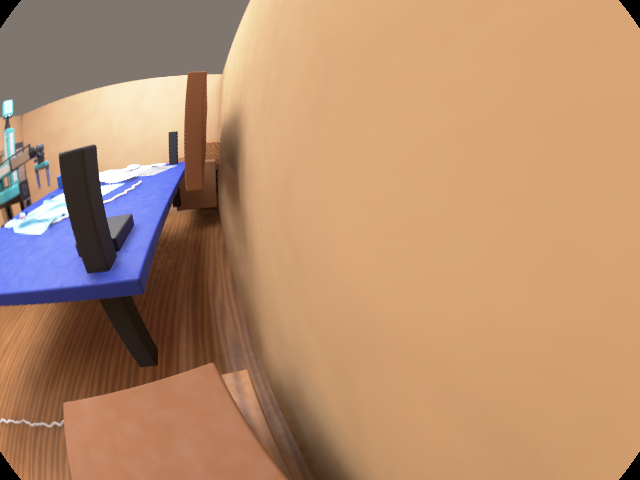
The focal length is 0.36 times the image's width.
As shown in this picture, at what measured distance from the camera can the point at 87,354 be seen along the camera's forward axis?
0.742m

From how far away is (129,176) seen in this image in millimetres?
1292

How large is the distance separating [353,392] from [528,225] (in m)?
0.265

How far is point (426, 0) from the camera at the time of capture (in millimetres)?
86

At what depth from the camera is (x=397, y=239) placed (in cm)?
16.4

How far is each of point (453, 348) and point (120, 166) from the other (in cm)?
337.8

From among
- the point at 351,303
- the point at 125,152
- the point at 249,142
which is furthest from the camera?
the point at 125,152

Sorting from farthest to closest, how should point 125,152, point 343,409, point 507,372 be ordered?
point 125,152 > point 343,409 > point 507,372

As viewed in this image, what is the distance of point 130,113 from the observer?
1.823m

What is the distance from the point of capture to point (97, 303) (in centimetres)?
109.5

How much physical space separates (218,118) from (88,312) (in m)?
2.510

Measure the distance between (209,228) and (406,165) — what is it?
258.6 cm

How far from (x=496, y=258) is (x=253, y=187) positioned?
0.603m

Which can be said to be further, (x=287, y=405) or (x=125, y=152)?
(x=125, y=152)

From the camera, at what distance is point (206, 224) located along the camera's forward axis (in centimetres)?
246.6

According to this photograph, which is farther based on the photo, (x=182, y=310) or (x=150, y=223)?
(x=182, y=310)

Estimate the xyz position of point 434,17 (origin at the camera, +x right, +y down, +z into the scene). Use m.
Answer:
(0.076, -0.148, 0.088)

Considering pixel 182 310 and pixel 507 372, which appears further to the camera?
pixel 182 310

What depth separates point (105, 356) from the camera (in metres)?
0.794

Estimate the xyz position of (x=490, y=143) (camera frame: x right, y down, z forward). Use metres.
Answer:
(0.088, -0.050, 0.089)

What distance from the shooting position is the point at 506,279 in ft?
0.299

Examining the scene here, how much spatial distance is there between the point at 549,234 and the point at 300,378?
1.666 ft

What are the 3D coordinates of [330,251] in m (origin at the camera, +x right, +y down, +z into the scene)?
(0.012, 0.013, 0.259)
